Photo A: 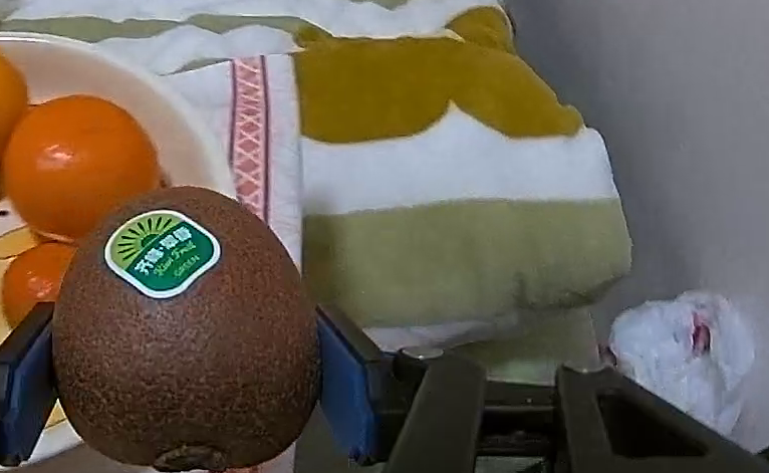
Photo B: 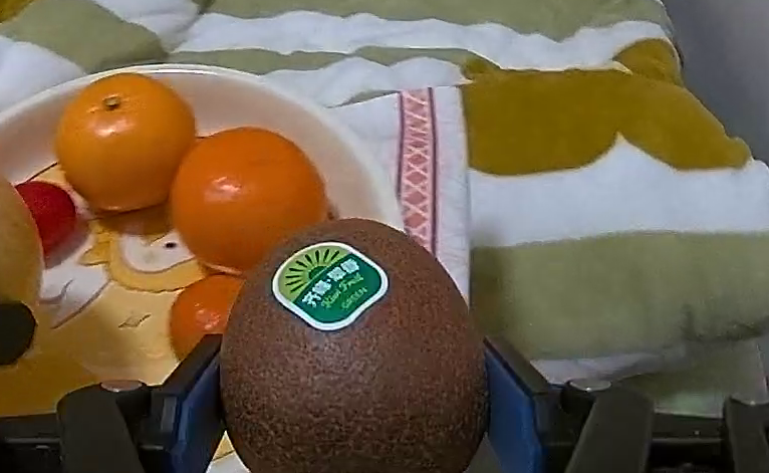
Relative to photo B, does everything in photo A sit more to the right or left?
left
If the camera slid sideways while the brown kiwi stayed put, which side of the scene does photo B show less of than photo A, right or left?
right
